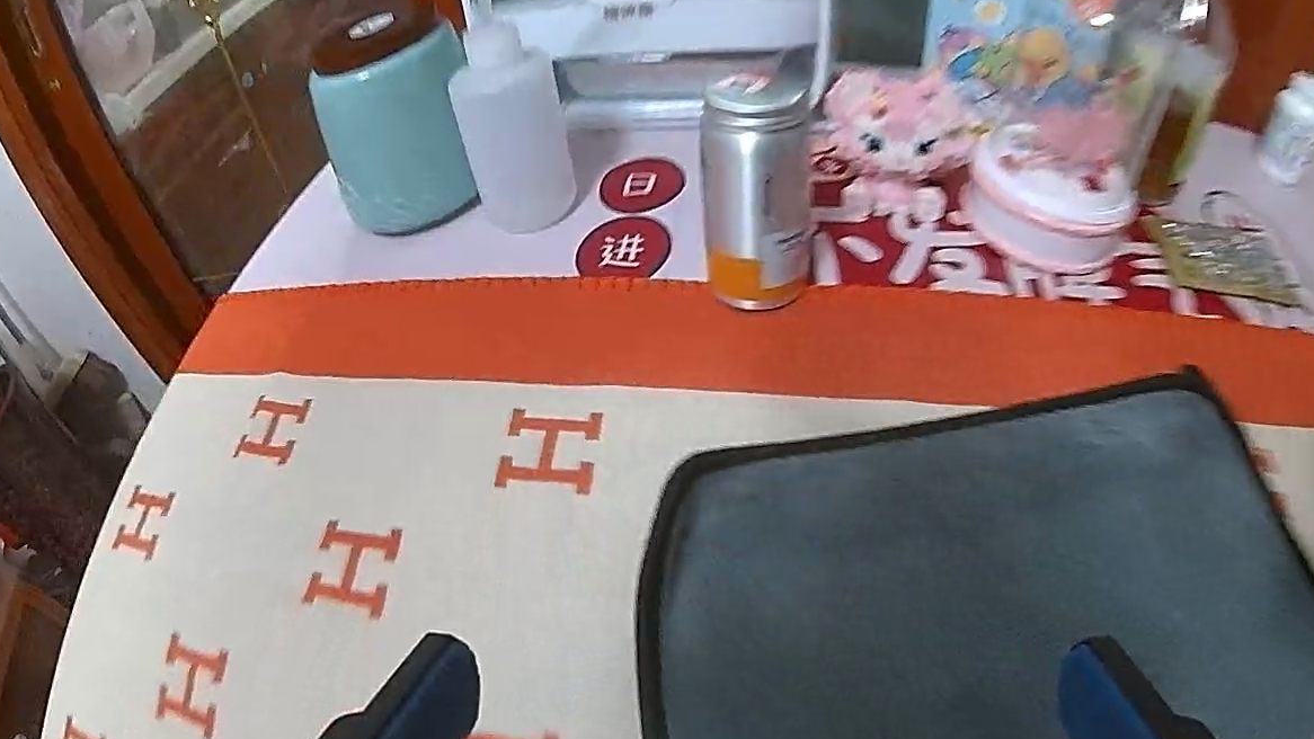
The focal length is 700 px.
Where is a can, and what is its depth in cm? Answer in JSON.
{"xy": [755, 122], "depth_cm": 27.4}
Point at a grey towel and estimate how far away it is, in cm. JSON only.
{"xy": [862, 615], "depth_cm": 24.9}
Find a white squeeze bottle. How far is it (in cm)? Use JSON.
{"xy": [505, 91], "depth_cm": 32.3}
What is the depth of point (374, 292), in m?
0.370
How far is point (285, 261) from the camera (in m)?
0.397
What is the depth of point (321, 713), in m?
0.231
